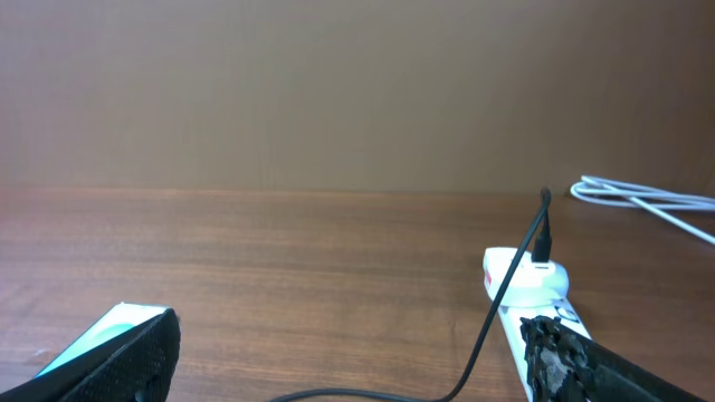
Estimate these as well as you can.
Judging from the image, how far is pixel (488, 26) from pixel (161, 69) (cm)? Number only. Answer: 51.7
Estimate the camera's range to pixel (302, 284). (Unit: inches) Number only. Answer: 16.3
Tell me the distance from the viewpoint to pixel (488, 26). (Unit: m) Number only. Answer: 0.523
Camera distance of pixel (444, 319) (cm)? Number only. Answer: 36.0
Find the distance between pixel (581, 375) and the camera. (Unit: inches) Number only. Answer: 2.9
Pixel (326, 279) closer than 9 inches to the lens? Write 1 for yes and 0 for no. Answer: 0
